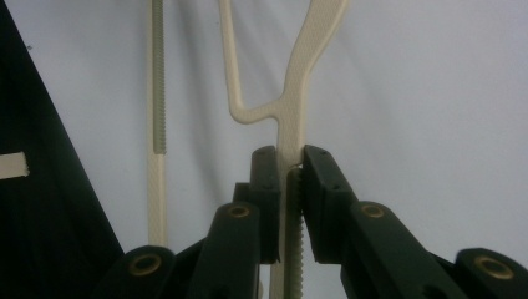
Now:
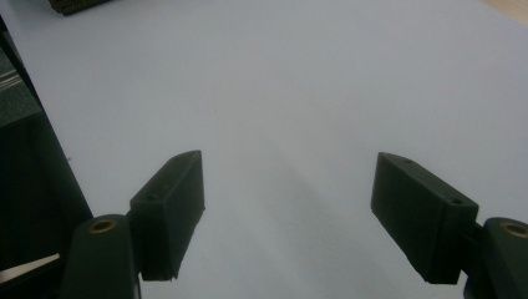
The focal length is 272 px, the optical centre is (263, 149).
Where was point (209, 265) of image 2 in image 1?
[190, 198]
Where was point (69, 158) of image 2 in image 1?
[29, 47]
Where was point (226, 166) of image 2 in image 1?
[220, 94]
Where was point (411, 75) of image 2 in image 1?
[443, 28]
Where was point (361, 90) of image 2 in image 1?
[386, 35]
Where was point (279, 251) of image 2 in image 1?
hidden
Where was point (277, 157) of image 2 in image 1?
[277, 95]
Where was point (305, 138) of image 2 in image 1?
[312, 80]
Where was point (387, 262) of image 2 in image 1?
hidden
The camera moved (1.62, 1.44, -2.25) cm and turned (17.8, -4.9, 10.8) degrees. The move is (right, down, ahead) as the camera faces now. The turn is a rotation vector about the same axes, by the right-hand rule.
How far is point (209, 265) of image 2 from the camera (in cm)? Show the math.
In image 1: (190, 198)
Lens distortion: small
Without the rotation = (190, 198) rotated by (-17.8, 4.9, -10.8) degrees = (227, 304)
Disparity in y = 304 - 265 = 39 px
Pixels from centre = 304 - 149 = 155 px
Depth = (focal length * move down - pixels from centre * move ahead) / disparity = (272 * 1.44 - 155 * (-2.25)) / 39 = (391.68 - (-348.75)) / 39 = 740.43 / 39 = 19.0 cm
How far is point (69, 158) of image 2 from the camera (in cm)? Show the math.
In image 1: (29, 47)
Lens distortion: small
Without the rotation = (29, 47) rotated by (-17.8, 4.9, -10.8) degrees = (69, 177)
Disparity in y = 177 - 158 = 19 px
Pixels from centre = 177 - 149 = 28 px
Depth = (focal length * move down - pixels from centre * move ahead) / disparity = (272 * 1.44 - 28 * (-2.25)) / 19 = (391.68 - (-63)) / 19 = 454.68 / 19 = 23.9 cm
